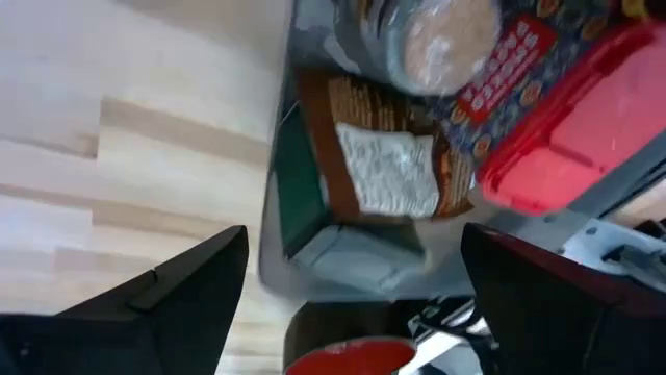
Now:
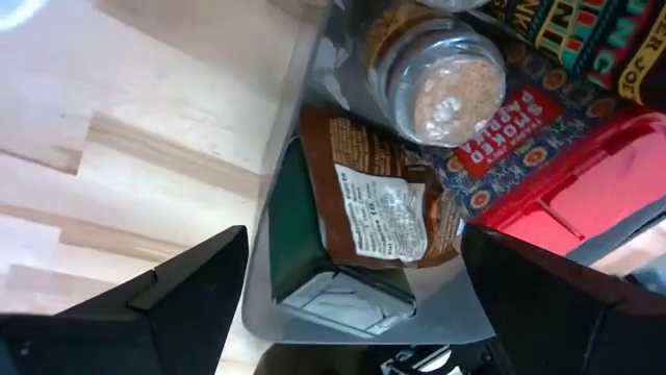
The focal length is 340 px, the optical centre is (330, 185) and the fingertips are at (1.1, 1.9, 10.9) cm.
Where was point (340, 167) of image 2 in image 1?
[341, 126]
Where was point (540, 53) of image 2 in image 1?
out of view
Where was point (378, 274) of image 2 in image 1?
[384, 230]
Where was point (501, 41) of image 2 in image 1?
out of view
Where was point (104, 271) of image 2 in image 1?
[139, 248]
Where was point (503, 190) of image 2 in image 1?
[502, 132]
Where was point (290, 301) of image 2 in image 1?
[301, 257]
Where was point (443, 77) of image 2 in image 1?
[432, 17]
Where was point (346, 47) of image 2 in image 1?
[341, 2]
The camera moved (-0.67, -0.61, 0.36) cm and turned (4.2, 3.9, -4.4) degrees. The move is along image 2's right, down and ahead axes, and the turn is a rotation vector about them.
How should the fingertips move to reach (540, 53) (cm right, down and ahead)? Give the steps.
Same point in image 1: out of view, so can't triangulate
Depth ~ 11.8 cm
Right of the camera = (x - centre x) * depth / focal length = (540 - 330) * 11.8 / 340 = 7.3 cm
Down from the camera = (y - centre y) * depth / focal length = (53 - 185) * 11.8 / 340 = -4.6 cm
Offset = (right, down, depth) - fingertips = (7.3, -4.6, 11.8) - (1.1, 1.9, 10.9) = (6.2, -6.5, 0.9) cm
Is that point where the fingertips would close? no
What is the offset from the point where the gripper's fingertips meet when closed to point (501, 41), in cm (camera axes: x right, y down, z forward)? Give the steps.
Same point in image 1: out of view, so can't triangulate
Depth ~ 13.1 cm
Right of the camera = (x - centre x) * depth / focal length = (501 - 330) * 13.1 / 340 = 6.6 cm
Down from the camera = (y - centre y) * depth / focal length = (41 - 185) * 13.1 / 340 = -5.5 cm
Offset = (right, down, depth) - fingertips = (6.6, -5.5, 13.1) - (1.1, 1.9, 10.9) = (5.5, -7.4, 2.2) cm
Is that point where the fingertips would close? no
